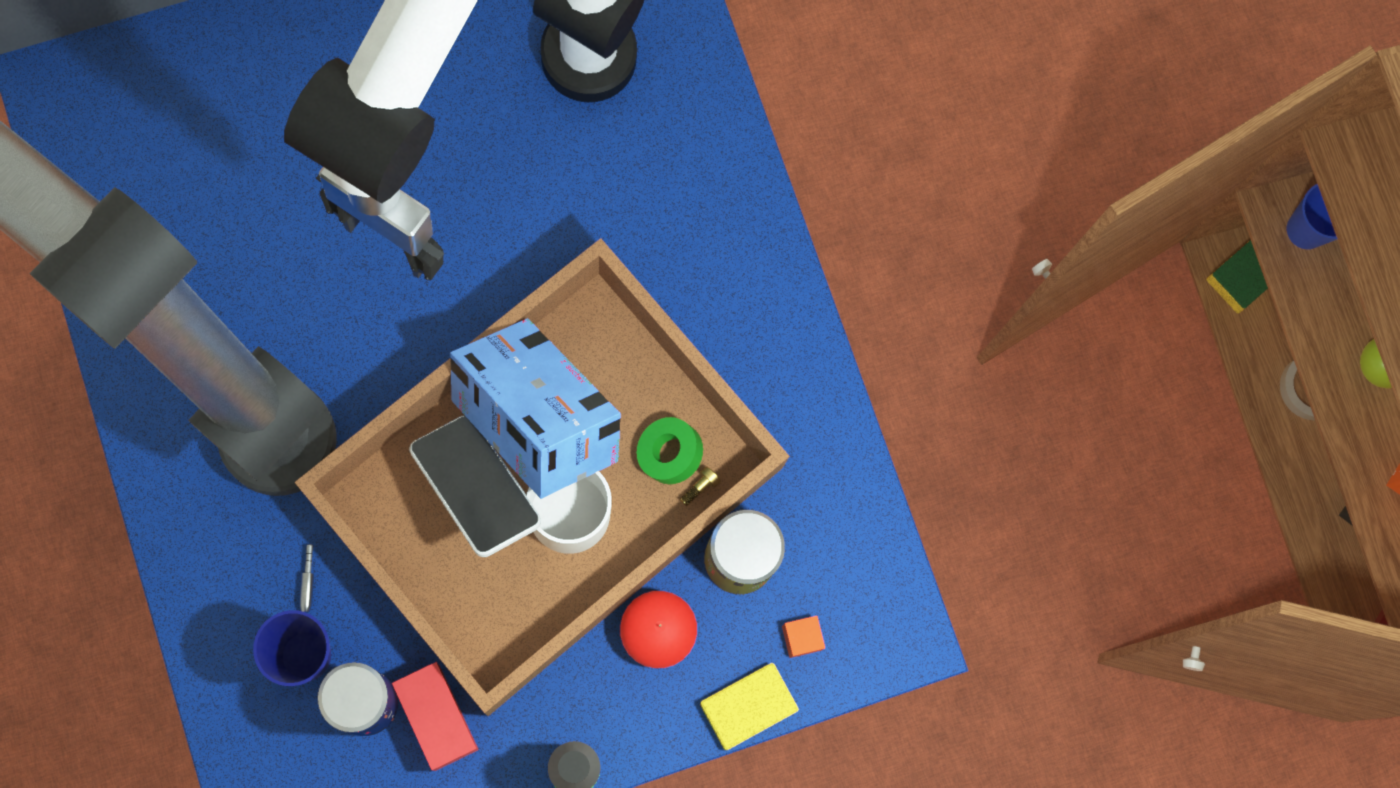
Could you estimate how far the cup at (292, 648) is from the camera?
2.00 m.

From where this photo was taken, how far away is the point at (723, 438)?
2.07 m.

Quick one: depth of the plug at (307, 582)?
2.00 m.

Distance of the sponge at (748, 706) from the lens?
1.99 m.

What distance separates the can at (357, 699) from the camera?
1.87 m.

Identify whichever of the point at (593, 16) and the point at (70, 240) lies farther from the camera.
The point at (593, 16).

Camera-to-point at (191, 348) range?
1.70 m.

